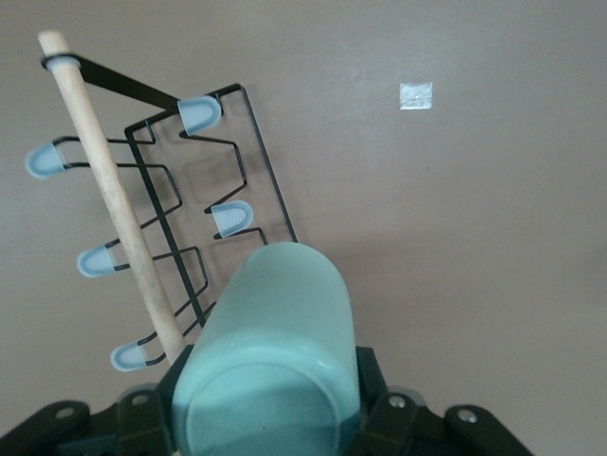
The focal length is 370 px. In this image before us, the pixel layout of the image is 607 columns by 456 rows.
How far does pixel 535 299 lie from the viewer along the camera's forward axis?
0.37m

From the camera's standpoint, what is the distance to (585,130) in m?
0.34

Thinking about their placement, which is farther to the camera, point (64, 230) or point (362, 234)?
point (64, 230)

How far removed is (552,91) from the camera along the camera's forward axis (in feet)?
1.11

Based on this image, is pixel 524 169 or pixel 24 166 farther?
pixel 24 166

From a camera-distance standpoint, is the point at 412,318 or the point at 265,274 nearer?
the point at 265,274

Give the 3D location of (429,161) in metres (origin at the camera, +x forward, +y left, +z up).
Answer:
(0.361, -0.121, 0.067)

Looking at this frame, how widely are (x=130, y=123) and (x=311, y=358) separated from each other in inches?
14.48

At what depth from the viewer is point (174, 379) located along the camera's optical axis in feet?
0.41

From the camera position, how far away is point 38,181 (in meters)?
0.41

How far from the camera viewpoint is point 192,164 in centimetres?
38.7

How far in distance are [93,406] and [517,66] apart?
603 mm

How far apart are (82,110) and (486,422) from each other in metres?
0.23

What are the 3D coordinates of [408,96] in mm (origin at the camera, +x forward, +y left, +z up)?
(352, -99, 128)

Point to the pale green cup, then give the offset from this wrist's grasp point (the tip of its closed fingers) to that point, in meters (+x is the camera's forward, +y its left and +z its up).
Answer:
(270, 361), offset (-0.060, -0.001, 0.022)

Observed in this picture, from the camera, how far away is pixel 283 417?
0.11 m

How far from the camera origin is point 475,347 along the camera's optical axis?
38.8cm

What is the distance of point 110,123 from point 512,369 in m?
0.50
